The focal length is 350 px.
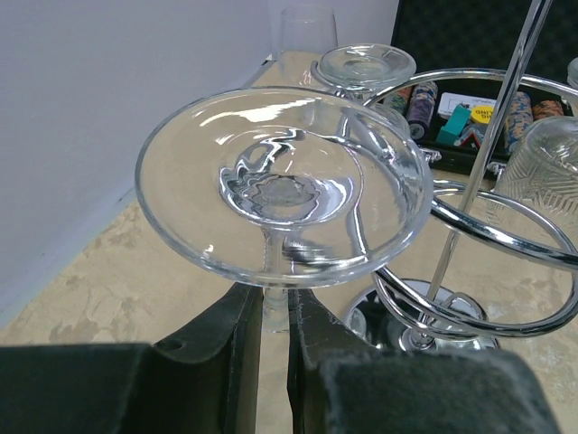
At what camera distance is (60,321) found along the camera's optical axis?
0.36m

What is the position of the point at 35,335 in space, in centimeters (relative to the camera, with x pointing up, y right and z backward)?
(-11.7, -26.1, -35.0)

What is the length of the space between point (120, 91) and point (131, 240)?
204 millimetres

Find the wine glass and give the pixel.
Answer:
(284,185)

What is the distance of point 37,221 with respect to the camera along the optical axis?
0.41m

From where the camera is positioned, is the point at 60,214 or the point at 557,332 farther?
the point at 60,214

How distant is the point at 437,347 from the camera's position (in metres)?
0.31

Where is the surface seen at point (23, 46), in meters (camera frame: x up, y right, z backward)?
(0.174, -0.273, -0.351)

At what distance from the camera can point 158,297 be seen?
37.6cm

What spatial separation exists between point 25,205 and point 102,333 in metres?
0.17

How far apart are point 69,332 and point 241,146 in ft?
1.09

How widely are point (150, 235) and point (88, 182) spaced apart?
11.3 centimetres

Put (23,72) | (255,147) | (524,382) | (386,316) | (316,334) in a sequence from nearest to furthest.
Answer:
(524,382)
(316,334)
(255,147)
(386,316)
(23,72)

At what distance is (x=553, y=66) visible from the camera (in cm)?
56.4

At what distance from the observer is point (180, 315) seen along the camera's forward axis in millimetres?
361

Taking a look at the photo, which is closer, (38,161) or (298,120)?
(298,120)

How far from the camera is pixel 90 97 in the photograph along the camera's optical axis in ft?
1.42

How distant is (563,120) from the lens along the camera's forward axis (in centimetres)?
21.6
